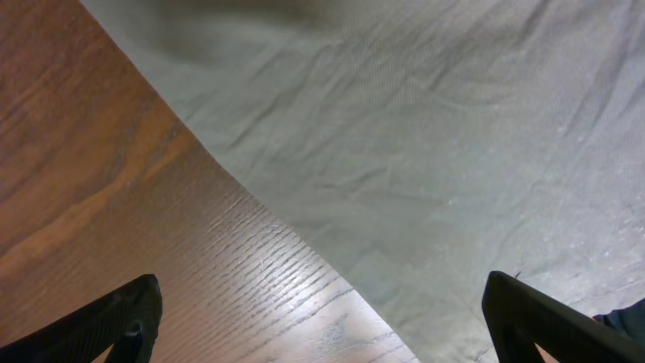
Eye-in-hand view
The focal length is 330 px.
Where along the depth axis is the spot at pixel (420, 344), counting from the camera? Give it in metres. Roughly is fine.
0.28 metres.
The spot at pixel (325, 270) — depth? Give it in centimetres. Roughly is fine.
Its depth is about 26 centimetres.
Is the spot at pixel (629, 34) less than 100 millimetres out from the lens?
Nope.
